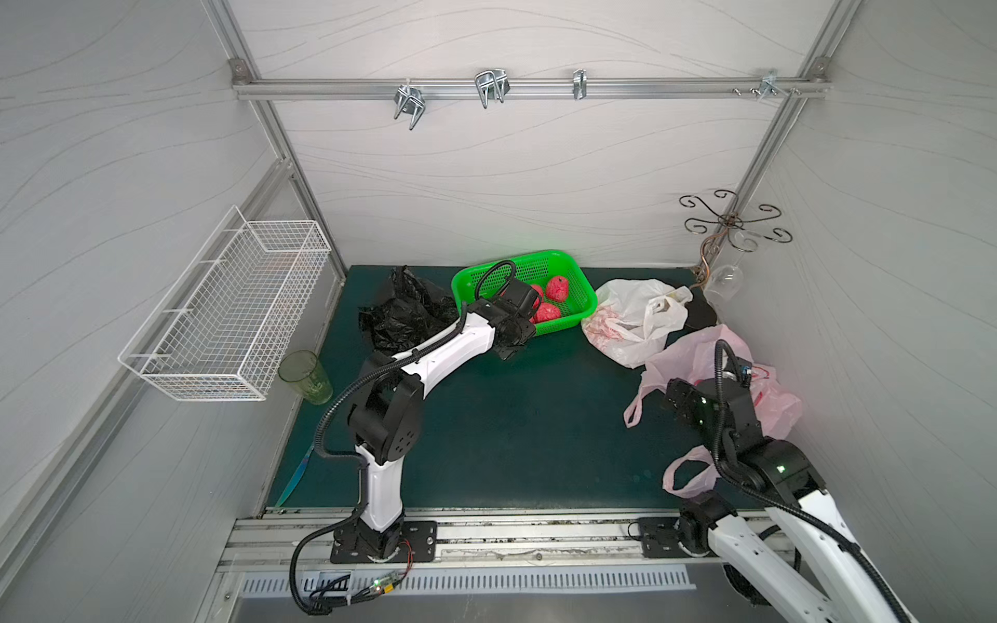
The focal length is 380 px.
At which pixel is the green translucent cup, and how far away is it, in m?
(302, 367), 0.857 m
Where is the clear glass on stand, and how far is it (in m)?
(727, 279), 0.892 m
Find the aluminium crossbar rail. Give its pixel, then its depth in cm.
(242, 87), 78.6 cm
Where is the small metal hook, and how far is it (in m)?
(579, 87), 0.802 m
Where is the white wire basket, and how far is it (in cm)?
(222, 332), 69.6 cm
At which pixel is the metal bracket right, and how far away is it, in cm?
(768, 83), 78.2 cm
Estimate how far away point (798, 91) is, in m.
0.803
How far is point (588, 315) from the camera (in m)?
1.019
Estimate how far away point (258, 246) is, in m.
0.814
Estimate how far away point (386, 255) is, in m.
1.227
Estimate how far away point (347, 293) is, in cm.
120.5
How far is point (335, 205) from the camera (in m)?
1.075
